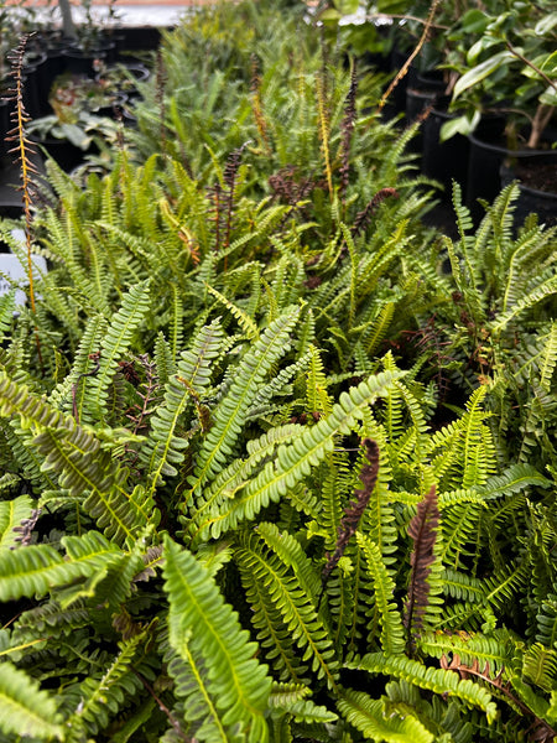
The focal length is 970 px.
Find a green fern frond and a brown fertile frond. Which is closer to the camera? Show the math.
Green fern frond: pixel (296, 458), depth: about 70.2 cm
Brown fertile frond: pixel (24, 164), depth: about 84.9 cm
Compare the depths: 70.2 < 84.9
Closer to the camera: green fern frond
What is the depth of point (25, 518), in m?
0.713
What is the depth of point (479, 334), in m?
0.950
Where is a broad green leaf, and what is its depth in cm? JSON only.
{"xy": [482, 72], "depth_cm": 130.9}
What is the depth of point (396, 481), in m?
0.815
